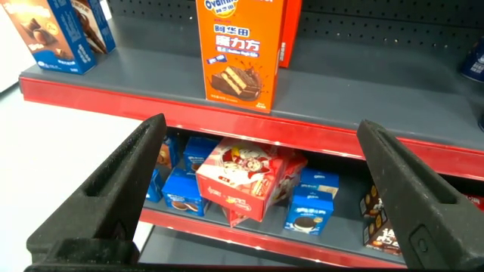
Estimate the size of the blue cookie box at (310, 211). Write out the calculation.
Physical size ≈ 9.6 cm
Opposite edges: (290, 207), (330, 216)
Size in the image = √((330 − 290)² + (216 − 207)²) = 41 px
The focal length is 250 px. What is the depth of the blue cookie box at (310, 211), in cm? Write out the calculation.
Distance from the camera = focal length × physical size ÷ size in the image = 250 × 9.6 ÷ 41 = 58.5 cm
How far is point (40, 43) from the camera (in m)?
0.400
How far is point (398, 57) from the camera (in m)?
0.507
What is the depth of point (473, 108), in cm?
39.5
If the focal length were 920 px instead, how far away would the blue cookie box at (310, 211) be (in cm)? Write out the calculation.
Distance from the camera = focal length × physical size ÷ size in the image = 920 × 9.6 ÷ 41 = 215.4 cm
